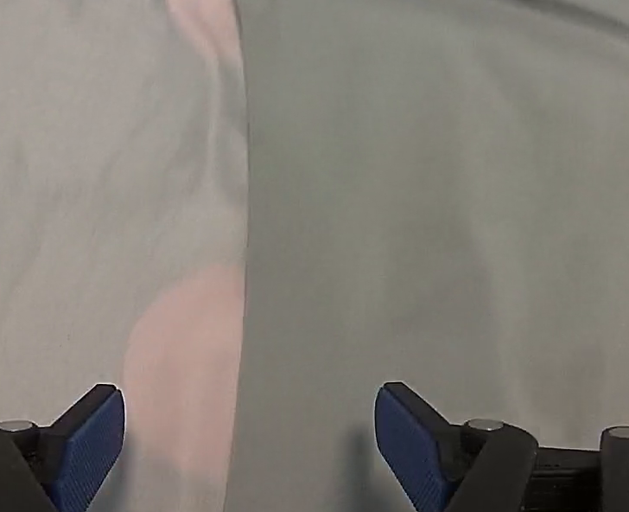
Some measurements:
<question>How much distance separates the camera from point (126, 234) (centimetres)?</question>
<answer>Roughly 20.4 cm</answer>
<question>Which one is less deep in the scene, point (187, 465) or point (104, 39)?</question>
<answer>Point (187, 465)</answer>
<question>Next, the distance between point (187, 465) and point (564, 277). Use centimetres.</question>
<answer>Roughly 15.0 cm</answer>
